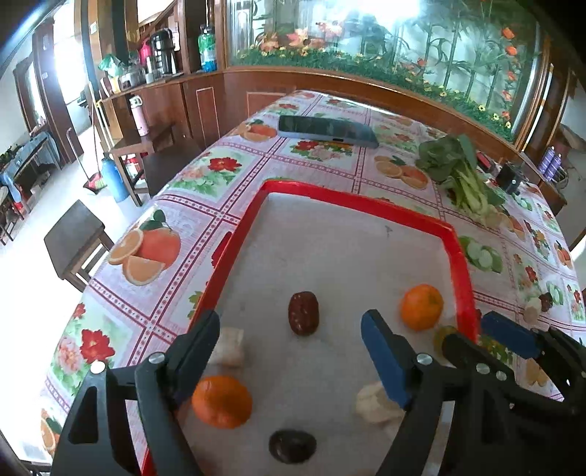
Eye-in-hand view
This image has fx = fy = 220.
Operator: If the items were numbered upward starting from the bottom of the picture, which of the dark date at (292, 445) or the reddish-brown date at (303, 313) gets the larger number?
Robot: The reddish-brown date
Operator: Assuming identical actual sizes, which would cover fewer pixels: the dark date at (292, 445) or the reddish-brown date at (303, 313)?
Robot: The reddish-brown date
Operator: If the image is revealed gradually from the bottom up, which of the reddish-brown date at (303, 313) or the dark date at (292, 445) appears last?
Robot: The reddish-brown date
Operator: Would it be correct to say the dark date at (292, 445) sits farther from the lens than the reddish-brown date at (303, 313)?
Robot: No
